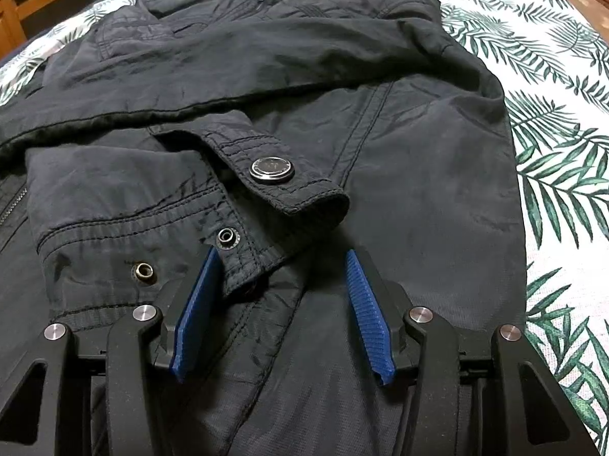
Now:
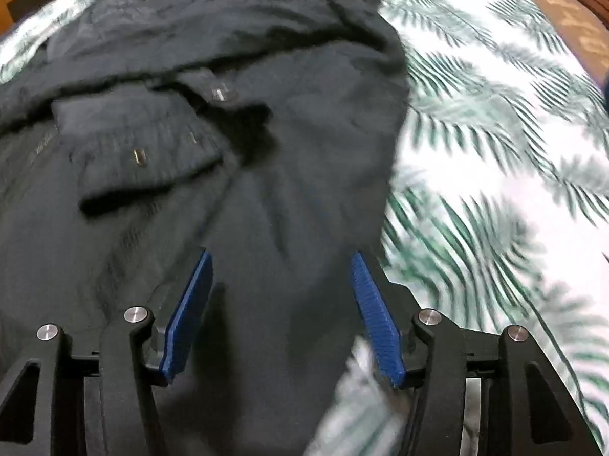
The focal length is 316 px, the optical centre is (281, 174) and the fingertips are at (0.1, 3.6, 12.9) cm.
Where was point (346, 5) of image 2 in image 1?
[416, 26]
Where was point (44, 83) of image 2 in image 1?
[21, 120]
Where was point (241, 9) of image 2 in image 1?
[282, 26]
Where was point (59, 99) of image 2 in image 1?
[35, 146]
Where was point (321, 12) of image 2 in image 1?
[386, 32]
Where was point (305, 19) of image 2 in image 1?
[368, 41]
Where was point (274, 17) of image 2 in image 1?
[327, 38]
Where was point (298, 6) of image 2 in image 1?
[354, 25]
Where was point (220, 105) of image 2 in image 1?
[264, 190]
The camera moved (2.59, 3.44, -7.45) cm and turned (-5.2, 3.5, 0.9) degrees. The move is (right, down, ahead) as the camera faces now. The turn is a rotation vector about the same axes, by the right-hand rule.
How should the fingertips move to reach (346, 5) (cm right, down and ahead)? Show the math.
Match in image 1: (416, 26)
Lens distortion: too large to triangulate
Depth by eye ≈ 27.3 cm
Right of the camera ≈ 6.3 cm
Down from the camera ≈ -16.5 cm
Offset = (right, down, depth) − fingertips = (6.3, -16.5, 27.3) − (0.1, 3.6, 12.9) = (6.2, -20.1, 14.4) cm
Between the fingers? no
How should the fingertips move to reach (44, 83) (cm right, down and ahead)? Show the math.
Match in image 1: (21, 120)
Lens distortion: significant, but it mostly cancels in the depth
With the camera's turn undone = (21, 120) rotated by (5.2, -3.5, -0.9) degrees = (-20, 91)
Shift in x = -20 − 44 = -64 px
Pixels from centre = -20 − 281 = -301 px
Depth = (focal length × move right − pixels from centre × move ahead) / shift = (316 × 2.59 − (-301) × (-7.45)) / (-64) = (818.44 − 2242.45) / (-64) = -1424.01 / (-64) = 22.3 cm
Right of the camera ≈ -22.1 cm
Down from the camera ≈ -8.4 cm
Offset = (right, down, depth) − fingertips = (-22.1, -8.4, 22.3) − (0.1, 3.6, 12.9) = (-22.2, -12.0, 9.4) cm
Between the fingers? no
